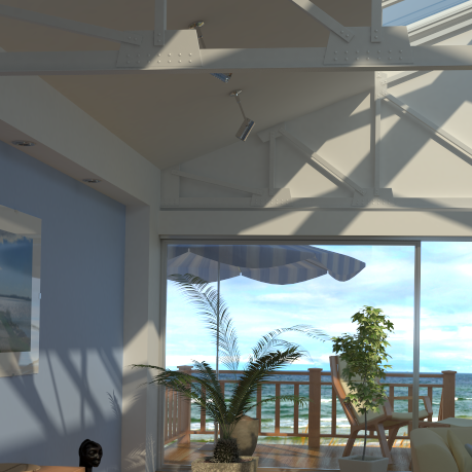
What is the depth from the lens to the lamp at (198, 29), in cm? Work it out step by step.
Edge pixels: (194, 21), (226, 82)
Physical size parallel to the image plane ≈ 38.4 cm
Size in pixels = √((226 − 194)² + (82 − 21)²) = 69 px
Focal length ≈ 910 px
Depth = focal length × physical size ÷ size in pixels = 910 × 38.4 ÷ 69 = 506.4 cm
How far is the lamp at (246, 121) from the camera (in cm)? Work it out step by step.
Edge pixels: (237, 89), (245, 140)
Physical size parallel to the image plane ≈ 36.7 cm
Size in pixels = √((245 − 237)² + (140 − 89)²) = 52 px
Depth = focal length × physical size ÷ size in pixels = 910 × 36.7 ÷ 52 = 642.2 cm
